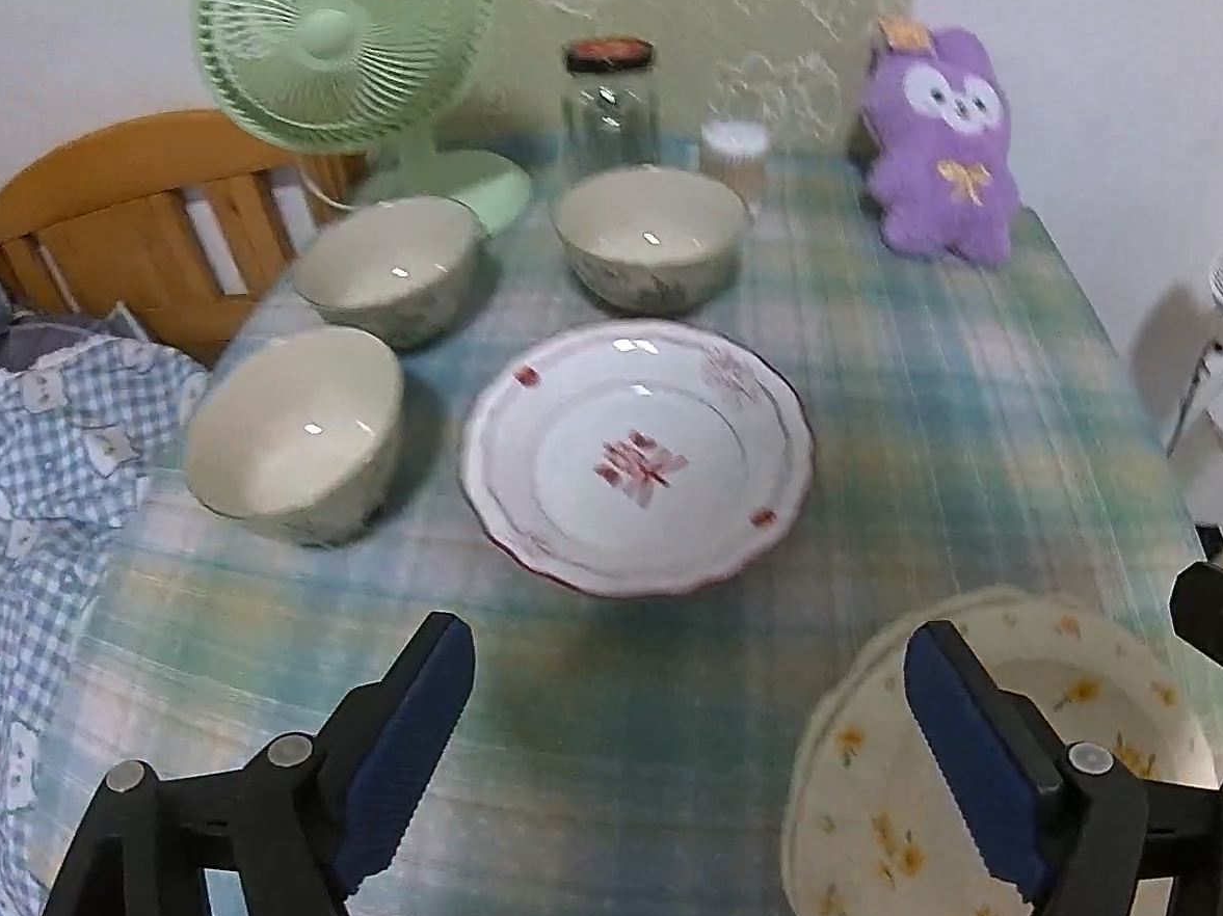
In a horizontally flipped, selfie-style version of this photo, is the fluffy purple plush toy on the left or right? Answer: left
If the camera rolled a half turn around its lens axis, which side of the image would the fluffy purple plush toy be on, right or left? Answer: left
